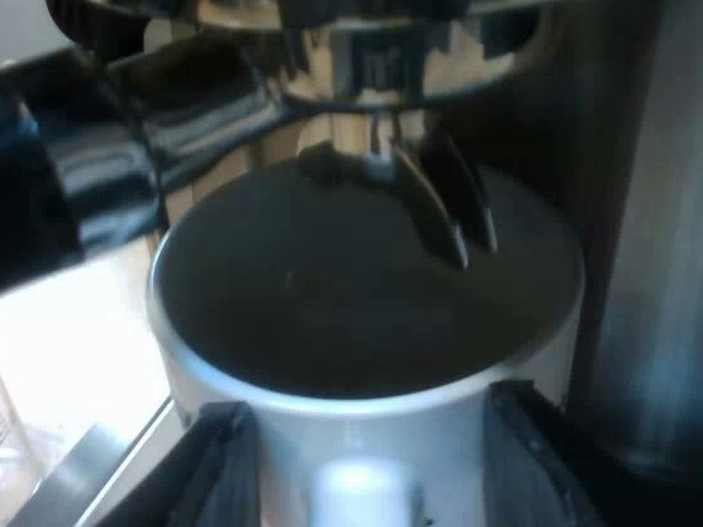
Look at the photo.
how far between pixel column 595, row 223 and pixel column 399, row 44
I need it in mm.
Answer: 89mm
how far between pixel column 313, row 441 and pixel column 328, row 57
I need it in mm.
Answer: 56mm
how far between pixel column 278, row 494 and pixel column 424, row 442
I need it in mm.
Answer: 30mm
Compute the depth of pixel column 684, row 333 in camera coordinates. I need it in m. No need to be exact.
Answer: 0.18m
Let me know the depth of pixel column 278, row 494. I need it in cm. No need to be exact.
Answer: 13cm
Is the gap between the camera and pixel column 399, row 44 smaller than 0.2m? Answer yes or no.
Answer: yes
